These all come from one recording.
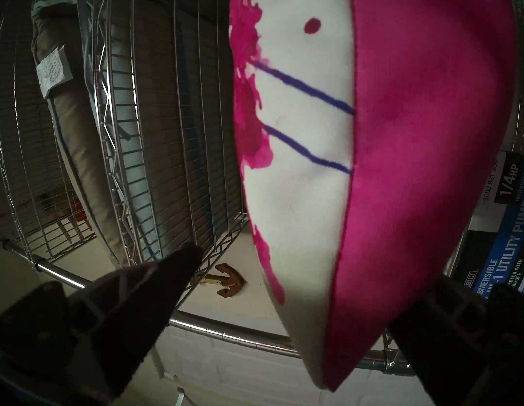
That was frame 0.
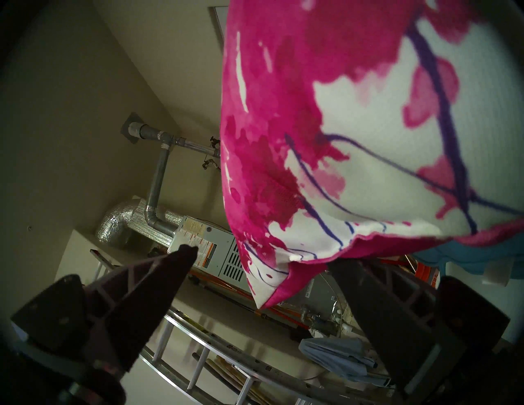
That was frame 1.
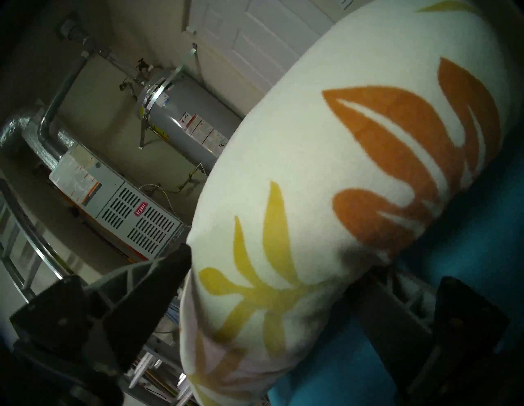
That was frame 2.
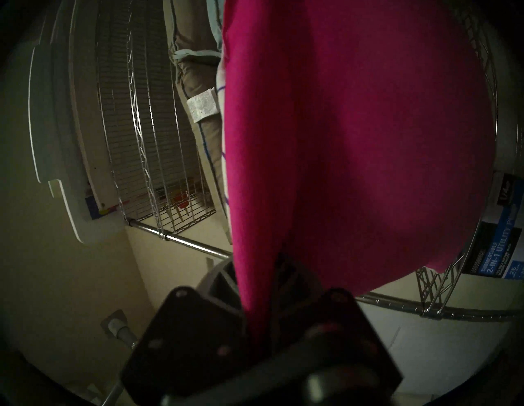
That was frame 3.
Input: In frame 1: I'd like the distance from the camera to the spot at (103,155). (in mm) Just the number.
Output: 1849
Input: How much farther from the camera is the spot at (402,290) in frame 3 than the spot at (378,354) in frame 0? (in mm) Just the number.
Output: 541
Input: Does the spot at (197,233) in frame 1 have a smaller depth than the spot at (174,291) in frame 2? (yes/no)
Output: No.
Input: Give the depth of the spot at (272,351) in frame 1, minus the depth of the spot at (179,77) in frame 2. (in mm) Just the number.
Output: -413
